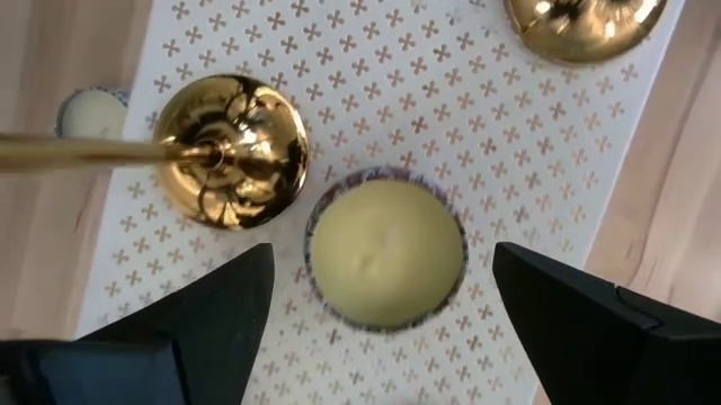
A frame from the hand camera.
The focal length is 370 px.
The remaining forward travel before the fingers are even with the round patterned candle jar at (386, 249) is 24 millimetres.
The remaining forward travel before the fingers are even with the brass holder at (229, 146) is 47 millimetres.
The remaining forward travel before the fingers are even with the gold holder at (579, 32) is 62 millimetres.
To aim the arm at the brass holder at (229, 146), jog it 62 millimetres to the left and 27 millimetres up.
The horizontal offset in the image from the tool tip to the gold holder at (579, 32) is 76 millimetres to the right.
The up/down offset of the gold holder at (579, 32) from the tool axis, in the gripper's own frame, is 69 millimetres up.
